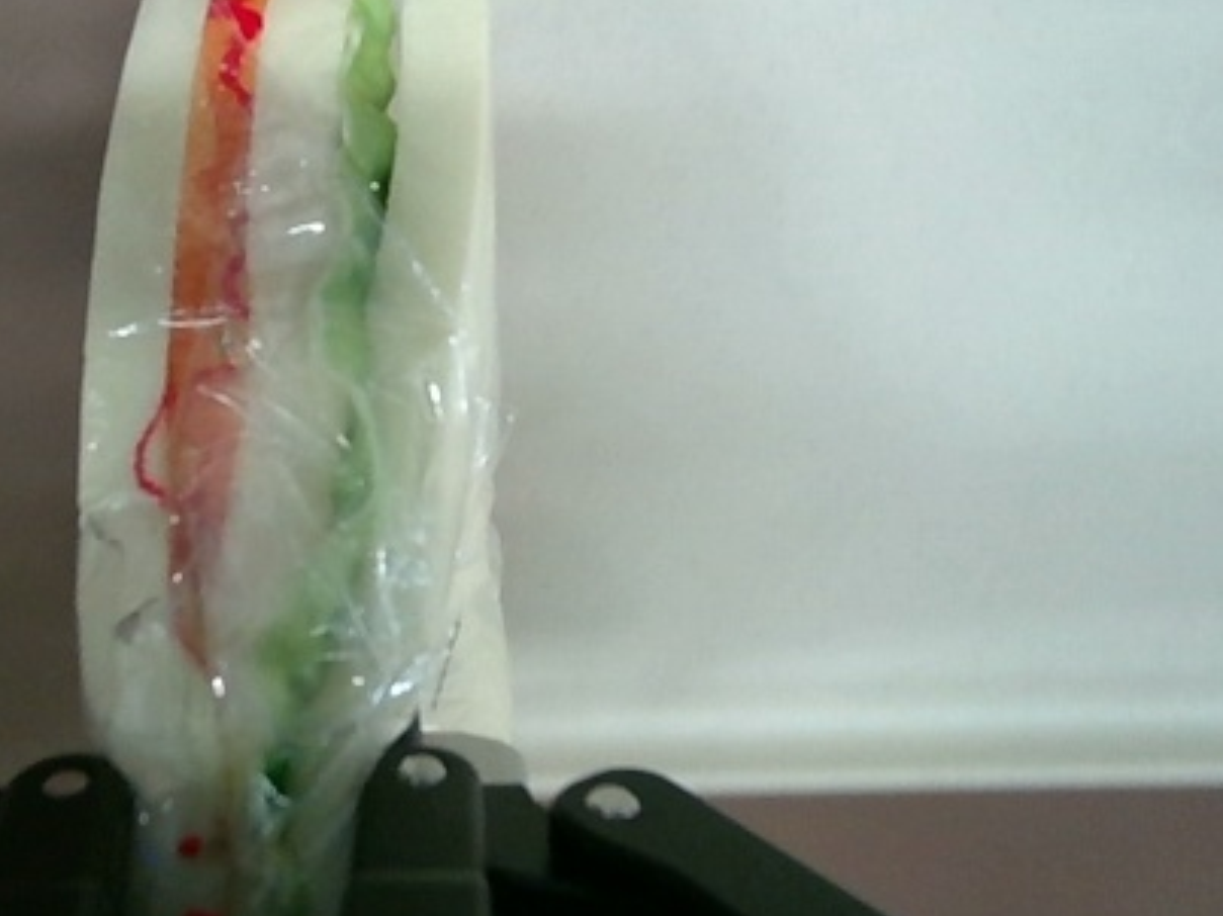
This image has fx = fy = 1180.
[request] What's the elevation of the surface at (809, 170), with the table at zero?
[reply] 0.0 inches
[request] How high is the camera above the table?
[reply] 9.0 inches
